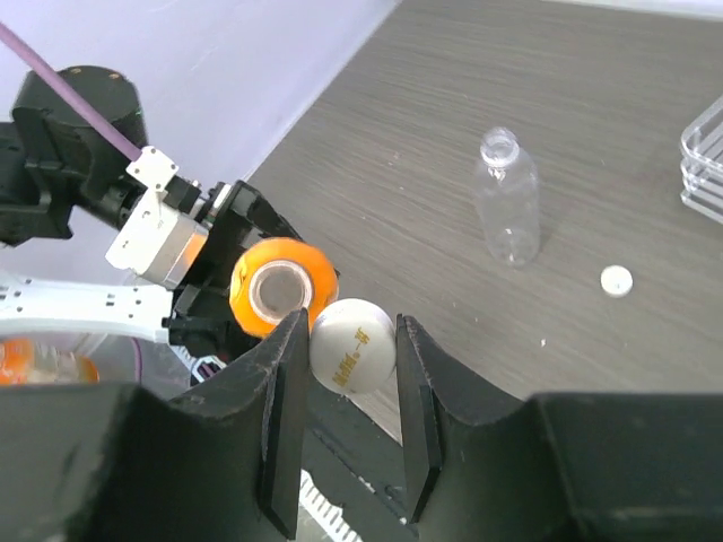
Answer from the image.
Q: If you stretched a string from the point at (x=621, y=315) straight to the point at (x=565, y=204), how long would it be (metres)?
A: ~0.157 metres
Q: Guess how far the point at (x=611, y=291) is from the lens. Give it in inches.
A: The camera is 19.4 inches from the point at (x=611, y=291).
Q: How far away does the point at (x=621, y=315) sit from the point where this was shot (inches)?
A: Estimated at 18.9 inches.
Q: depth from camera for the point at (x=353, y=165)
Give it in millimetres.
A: Roughly 727 millimetres.
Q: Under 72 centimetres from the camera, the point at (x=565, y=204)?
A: Yes
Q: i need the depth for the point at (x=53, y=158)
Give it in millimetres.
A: 280 millimetres or so.
